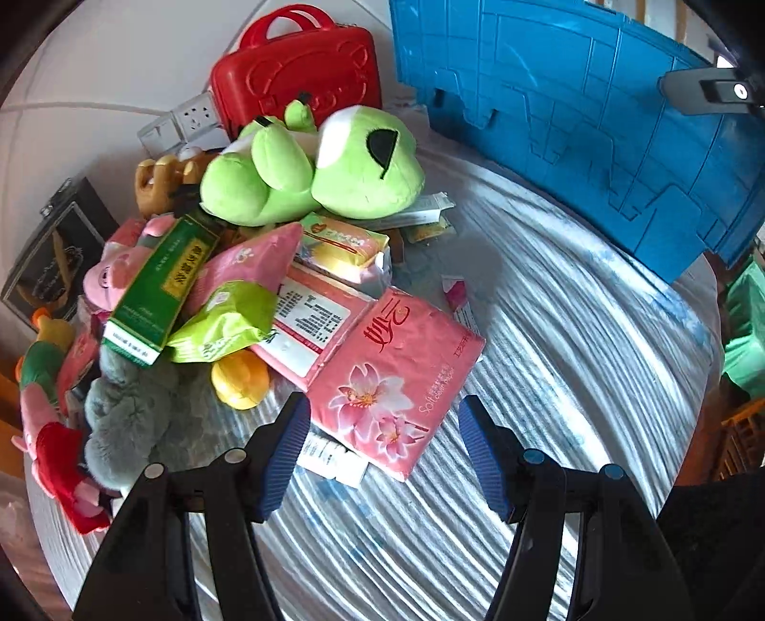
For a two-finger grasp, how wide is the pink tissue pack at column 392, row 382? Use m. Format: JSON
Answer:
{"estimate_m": 0.085}
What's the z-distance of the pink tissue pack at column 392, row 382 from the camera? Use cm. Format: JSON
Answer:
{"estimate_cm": 19.0}
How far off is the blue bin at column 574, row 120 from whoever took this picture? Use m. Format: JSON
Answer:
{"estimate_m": 0.209}
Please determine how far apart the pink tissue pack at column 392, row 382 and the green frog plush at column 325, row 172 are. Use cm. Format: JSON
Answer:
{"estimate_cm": 16.6}
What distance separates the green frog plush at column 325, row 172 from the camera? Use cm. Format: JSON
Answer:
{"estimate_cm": 20.9}
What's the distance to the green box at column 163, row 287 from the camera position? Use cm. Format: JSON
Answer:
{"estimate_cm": 20.3}
